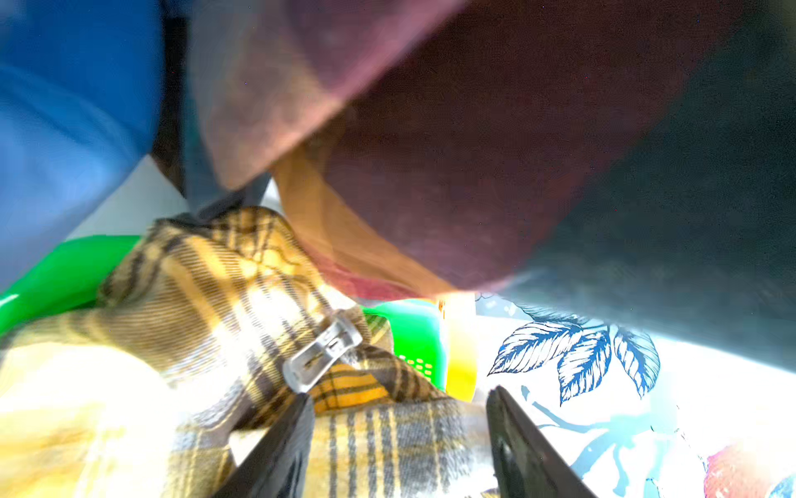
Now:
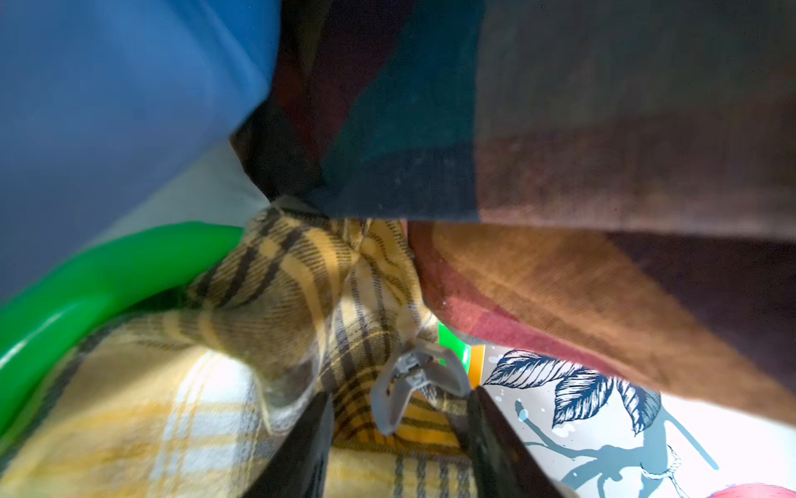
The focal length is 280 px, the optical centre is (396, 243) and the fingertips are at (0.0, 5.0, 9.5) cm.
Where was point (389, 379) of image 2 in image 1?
[311, 354]
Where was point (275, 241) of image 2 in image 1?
[158, 246]
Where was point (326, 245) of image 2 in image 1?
[207, 249]
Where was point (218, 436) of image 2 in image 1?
[152, 426]
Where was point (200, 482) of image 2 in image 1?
[134, 465]
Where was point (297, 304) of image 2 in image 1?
[175, 296]
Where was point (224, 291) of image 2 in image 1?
[124, 290]
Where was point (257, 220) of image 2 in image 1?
[147, 229]
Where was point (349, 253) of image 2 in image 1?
[236, 258]
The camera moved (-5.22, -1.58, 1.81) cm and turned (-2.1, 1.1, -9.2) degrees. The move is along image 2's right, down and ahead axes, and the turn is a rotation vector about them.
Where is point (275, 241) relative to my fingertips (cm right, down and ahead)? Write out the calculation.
In image 1: (158, 246)
Lens distortion: small
Without the rotation = (158, 246) rotated by (2.1, -1.1, 9.2) degrees = (151, 196)
Disparity in x = 151 - 275 = -124 px
Pixels from centre = 151 - 396 = -245 px
Depth = (focal length * move right - pixels from centre * move ahead) / disparity = (280 * (-5.22) - (-245) * 1.81) / (-124) = (-1461.6 - (-443.45)) / (-124) = -1018.15 / (-124) = 8.2 cm
Right of the camera = (x - centre x) * depth / focal length = (275 - 396) * 8.2 / 280 = -3.5 cm
Down from the camera = (y - centre y) * depth / focal length = (241 - 243) * 8.2 / 280 = -0.1 cm
Offset = (right, down, depth) - fingertips = (-3.5, -0.1, 8.2) - (0.0, 5.0, 9.5) = (-3.5, -5.1, -1.3) cm
Between the fingers? no
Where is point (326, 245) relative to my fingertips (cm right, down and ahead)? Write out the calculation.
In image 1: (207, 249)
Lens distortion: small
Without the rotation = (207, 249) rotated by (2.1, -1.1, 9.2) degrees = (201, 208)
Disparity in x = 201 - 326 = -125 px
Pixels from centre = 201 - 396 = -195 px
Depth = (focal length * move right - pixels from centre * move ahead) / disparity = (280 * (-5.22) - (-195) * 1.81) / (-125) = (-1461.6 - (-352.95)) / (-125) = -1108.65 / (-125) = 8.9 cm
Right of the camera = (x - centre x) * depth / focal length = (326 - 396) * 8.9 / 280 = -2.2 cm
Down from the camera = (y - centre y) * depth / focal length = (245 - 243) * 8.9 / 280 = 0.1 cm
Offset = (right, down, depth) - fingertips = (-2.2, 0.1, 8.9) - (0.0, 5.0, 9.5) = (-2.2, -4.9, -0.6) cm
Between the fingers? no
